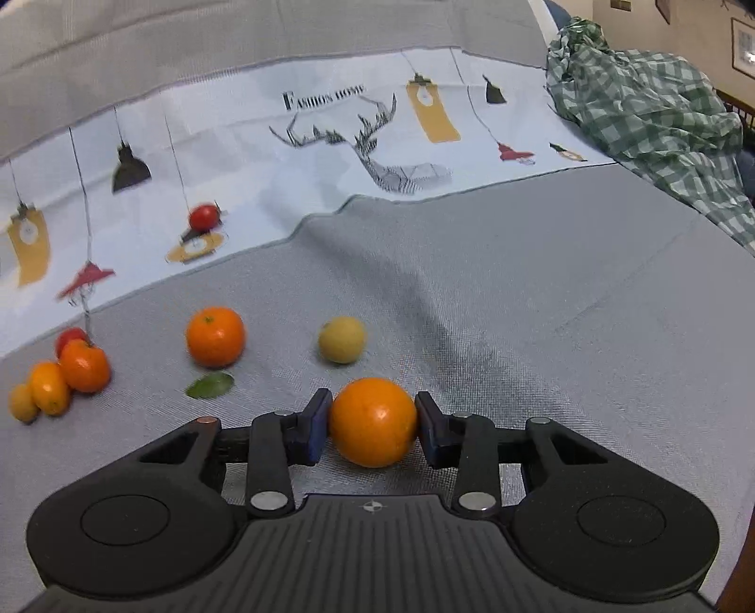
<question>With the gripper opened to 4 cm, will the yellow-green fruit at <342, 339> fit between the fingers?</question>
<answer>yes</answer>
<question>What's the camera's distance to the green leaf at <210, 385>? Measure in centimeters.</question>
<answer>about 19.0 cm</answer>
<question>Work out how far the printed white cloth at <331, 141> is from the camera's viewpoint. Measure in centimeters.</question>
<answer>about 41.1 cm</answer>
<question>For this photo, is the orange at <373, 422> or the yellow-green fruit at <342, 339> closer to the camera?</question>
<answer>the orange</answer>
